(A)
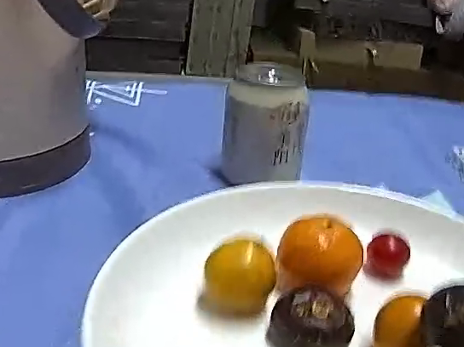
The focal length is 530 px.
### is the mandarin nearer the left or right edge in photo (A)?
right

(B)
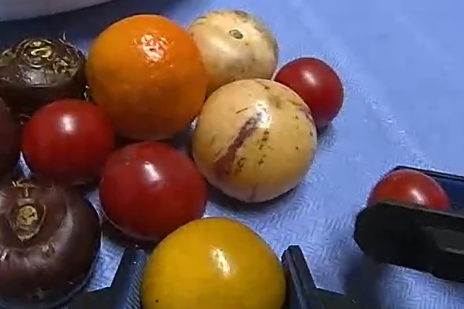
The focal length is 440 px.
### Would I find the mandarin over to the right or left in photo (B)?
left

